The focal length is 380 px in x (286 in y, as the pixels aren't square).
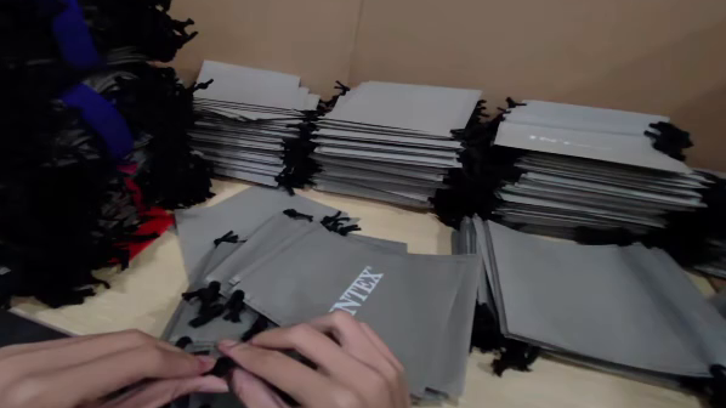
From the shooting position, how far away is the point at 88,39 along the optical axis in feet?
0.84

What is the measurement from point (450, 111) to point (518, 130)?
0.09 meters

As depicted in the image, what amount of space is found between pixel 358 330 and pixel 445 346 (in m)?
0.09

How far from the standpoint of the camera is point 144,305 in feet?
1.11

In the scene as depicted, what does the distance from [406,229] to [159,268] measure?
295 mm

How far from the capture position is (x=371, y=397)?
0.722 ft

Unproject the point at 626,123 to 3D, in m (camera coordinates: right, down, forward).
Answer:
(0.343, -0.142, 0.543)

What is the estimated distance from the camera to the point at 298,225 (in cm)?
44.5

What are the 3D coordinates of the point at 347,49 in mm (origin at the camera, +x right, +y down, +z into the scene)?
(-28, -358, 643)

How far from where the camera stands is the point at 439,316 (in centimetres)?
34.0

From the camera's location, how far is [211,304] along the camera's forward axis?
291 mm

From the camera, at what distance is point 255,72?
0.64 meters

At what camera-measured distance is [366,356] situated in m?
0.25

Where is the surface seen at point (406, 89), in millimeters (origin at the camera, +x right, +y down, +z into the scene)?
(65, -233, 581)

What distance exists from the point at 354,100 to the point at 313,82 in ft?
0.62

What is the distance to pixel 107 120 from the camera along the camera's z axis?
309 mm

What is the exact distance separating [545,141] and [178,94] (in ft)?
1.44

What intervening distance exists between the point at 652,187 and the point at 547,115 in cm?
18.7
